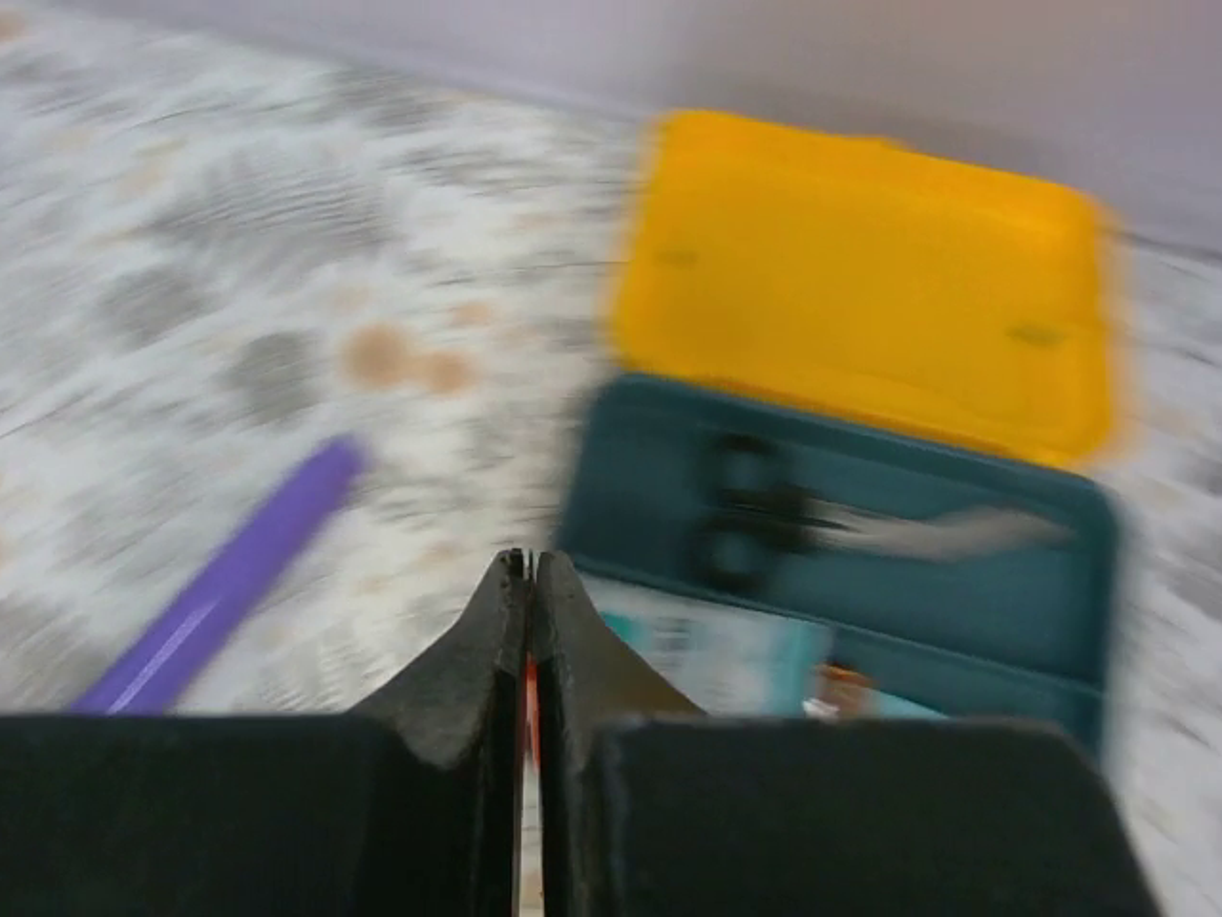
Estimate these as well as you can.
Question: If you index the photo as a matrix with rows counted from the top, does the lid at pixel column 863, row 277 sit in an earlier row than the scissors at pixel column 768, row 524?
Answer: yes

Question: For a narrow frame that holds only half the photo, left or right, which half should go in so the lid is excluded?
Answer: left

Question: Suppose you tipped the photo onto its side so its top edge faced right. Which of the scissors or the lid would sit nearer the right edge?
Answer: the lid

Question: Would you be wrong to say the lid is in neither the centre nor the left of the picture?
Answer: no

